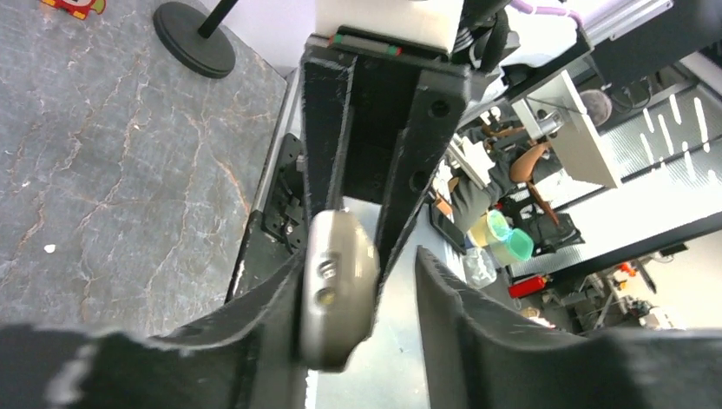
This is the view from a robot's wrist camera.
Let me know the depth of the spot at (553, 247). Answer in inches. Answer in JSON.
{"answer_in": 153.1}
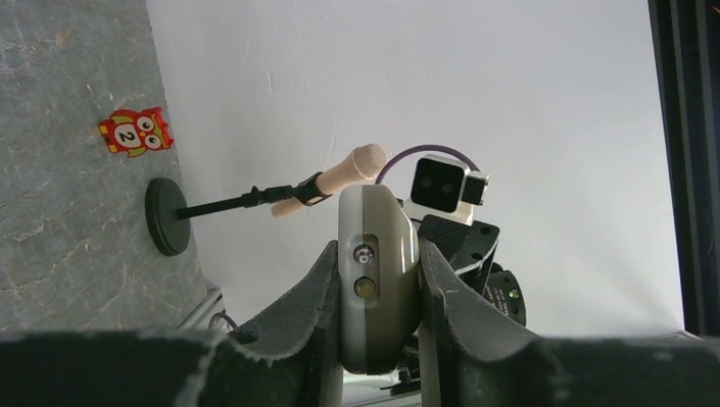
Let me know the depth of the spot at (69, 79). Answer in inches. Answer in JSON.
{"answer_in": 18.9}
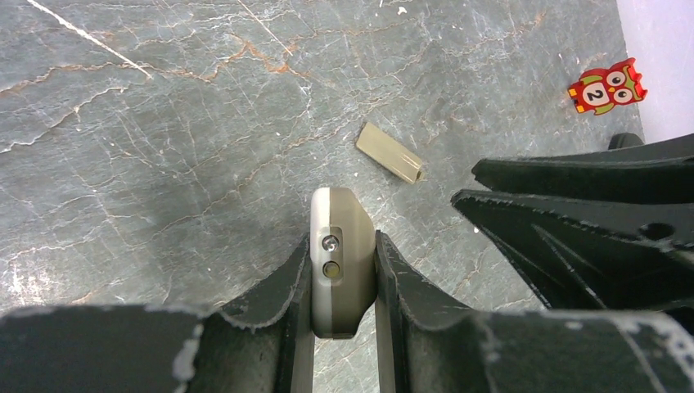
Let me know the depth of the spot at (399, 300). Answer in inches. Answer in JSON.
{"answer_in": 3.2}
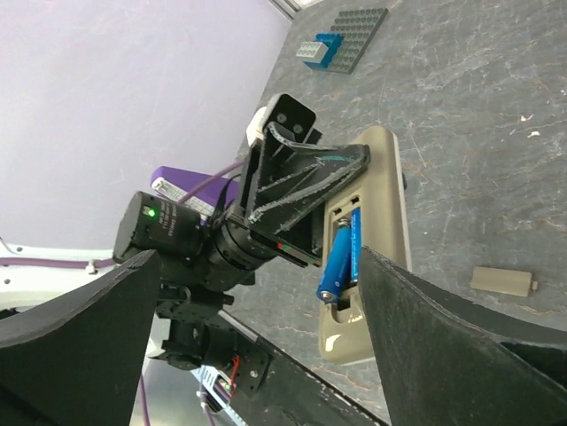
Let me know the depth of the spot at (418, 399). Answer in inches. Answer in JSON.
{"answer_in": 3.7}
